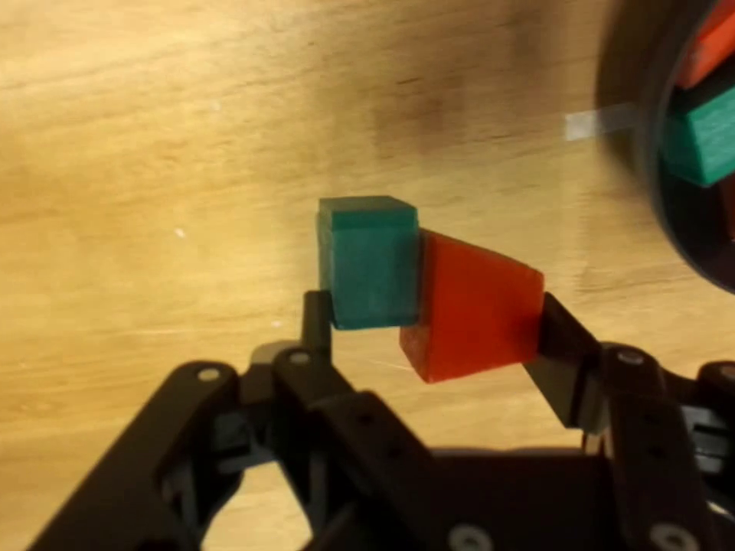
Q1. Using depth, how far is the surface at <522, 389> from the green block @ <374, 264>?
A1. About 9.4 inches.

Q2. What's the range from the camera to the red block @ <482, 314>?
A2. About 6.1 inches.

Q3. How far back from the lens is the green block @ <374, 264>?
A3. About 6.2 inches.

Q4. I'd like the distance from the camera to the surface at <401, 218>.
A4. About 6.2 inches.

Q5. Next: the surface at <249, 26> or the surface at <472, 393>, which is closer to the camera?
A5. The surface at <249, 26>.

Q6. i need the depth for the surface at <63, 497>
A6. About 15.9 inches.

